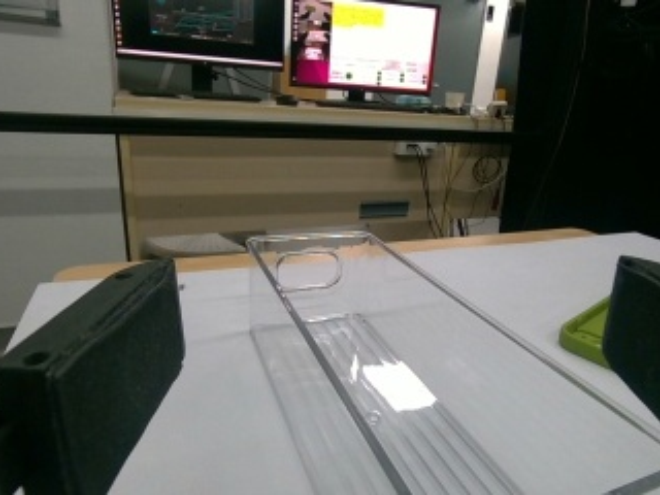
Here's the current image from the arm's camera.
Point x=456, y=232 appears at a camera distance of 73.1 inches.
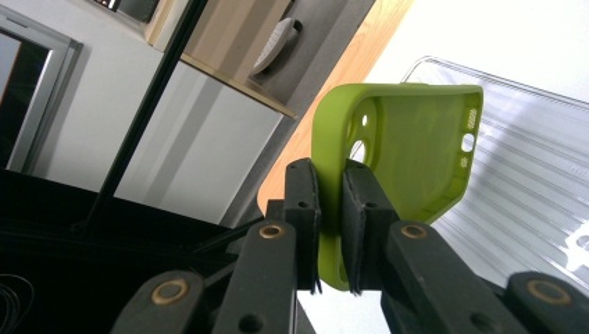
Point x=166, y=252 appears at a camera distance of 47.4 inches.
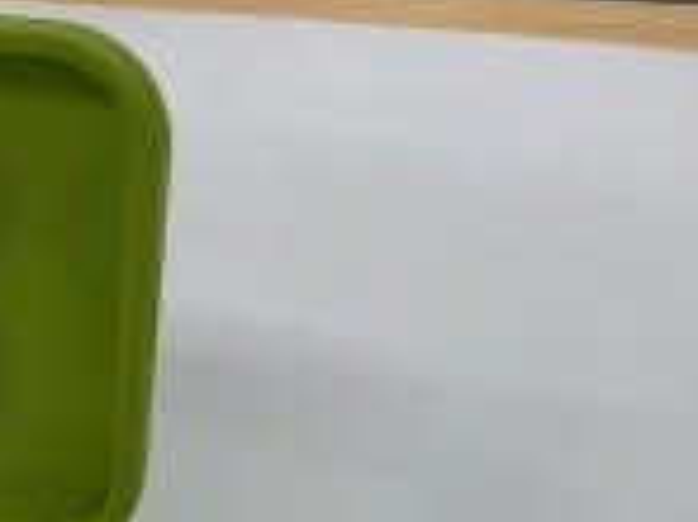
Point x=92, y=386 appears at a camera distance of 5.8 inches.
